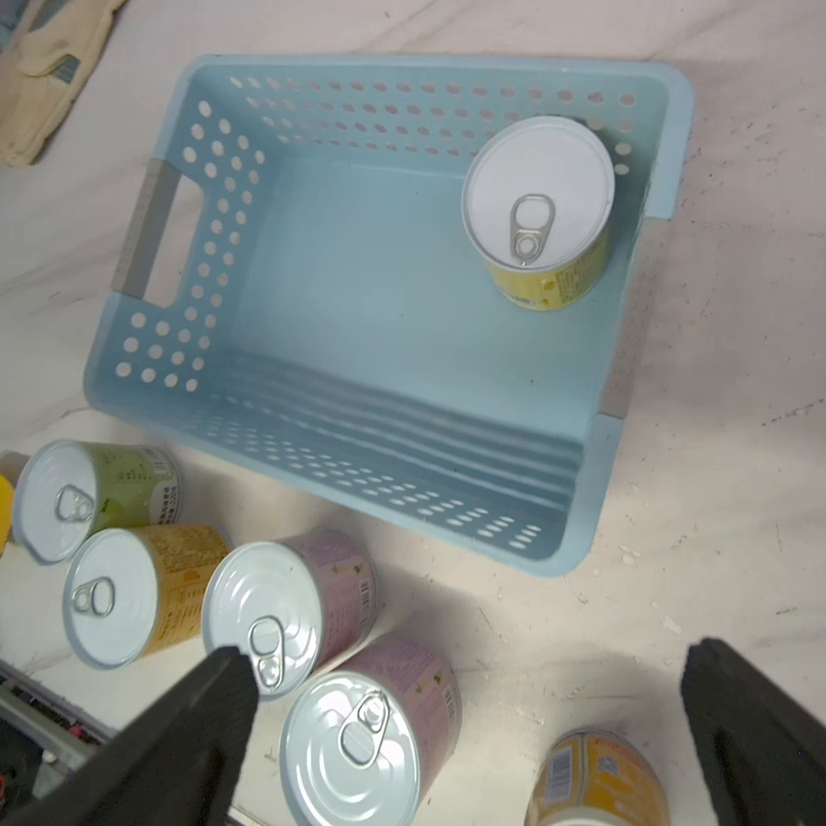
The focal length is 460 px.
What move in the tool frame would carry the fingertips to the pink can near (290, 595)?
left 0.092 m, down 0.103 m, forward 0.111 m
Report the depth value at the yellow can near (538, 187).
0.231 m
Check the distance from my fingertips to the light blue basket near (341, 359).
0.253 m
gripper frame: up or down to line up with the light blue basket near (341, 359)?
down
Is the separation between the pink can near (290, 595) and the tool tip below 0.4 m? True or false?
true
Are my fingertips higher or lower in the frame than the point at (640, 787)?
higher
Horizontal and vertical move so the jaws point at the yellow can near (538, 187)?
right 0.035 m, up 0.074 m
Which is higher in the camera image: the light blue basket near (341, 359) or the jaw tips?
the light blue basket near (341, 359)
